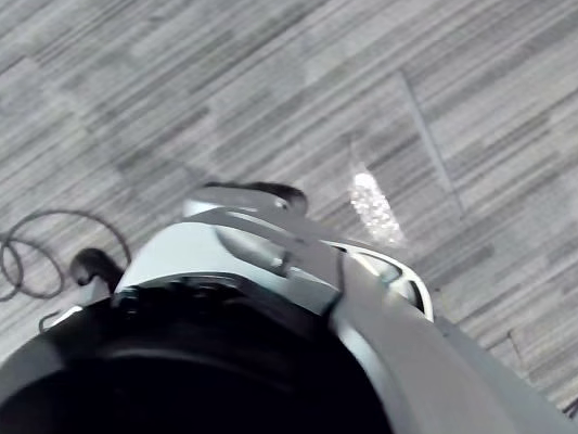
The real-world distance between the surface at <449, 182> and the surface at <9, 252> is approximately 84.6 centimeters.
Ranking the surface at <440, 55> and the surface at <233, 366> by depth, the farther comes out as the surface at <440, 55>.
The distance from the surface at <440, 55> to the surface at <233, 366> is 69.4 centimeters.
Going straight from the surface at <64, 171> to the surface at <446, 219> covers 73.6 centimeters.
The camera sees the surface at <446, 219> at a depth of 67.3 centimeters.
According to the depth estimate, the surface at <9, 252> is 60.7 centimeters from the camera.
